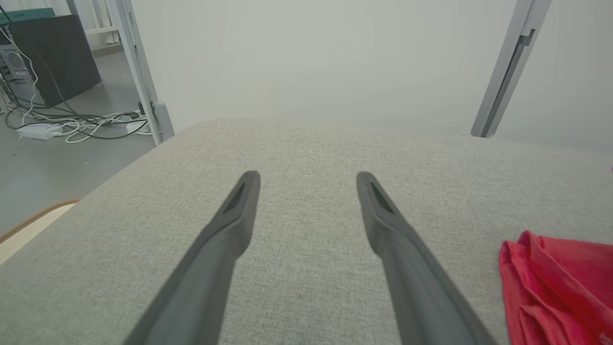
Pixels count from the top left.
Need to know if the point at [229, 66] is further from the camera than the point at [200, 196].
Yes.

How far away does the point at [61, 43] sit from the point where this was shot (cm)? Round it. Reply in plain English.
About 154 cm.

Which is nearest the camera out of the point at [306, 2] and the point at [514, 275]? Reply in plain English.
I'd say the point at [514, 275].

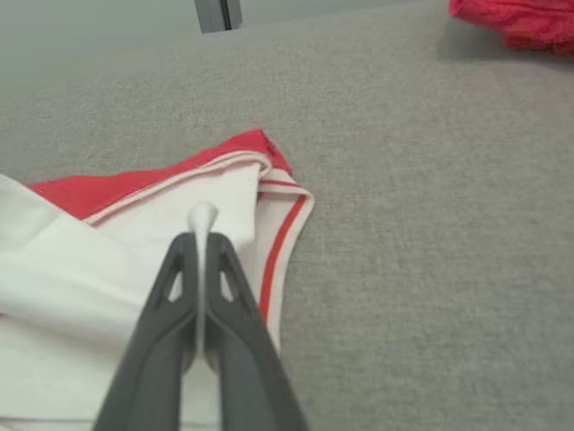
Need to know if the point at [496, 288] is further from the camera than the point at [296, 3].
No.

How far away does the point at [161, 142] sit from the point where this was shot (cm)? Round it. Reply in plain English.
About 22 cm.

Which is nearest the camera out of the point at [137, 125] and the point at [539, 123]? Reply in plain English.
I'd say the point at [539, 123].

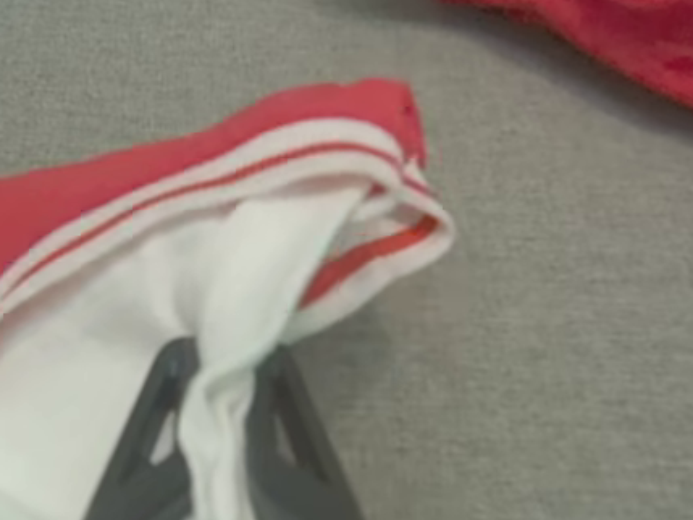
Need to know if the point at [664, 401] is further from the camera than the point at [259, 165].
Yes.

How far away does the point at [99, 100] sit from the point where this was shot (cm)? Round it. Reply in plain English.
About 20 cm.

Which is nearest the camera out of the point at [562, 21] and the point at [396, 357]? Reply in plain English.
I'd say the point at [396, 357].

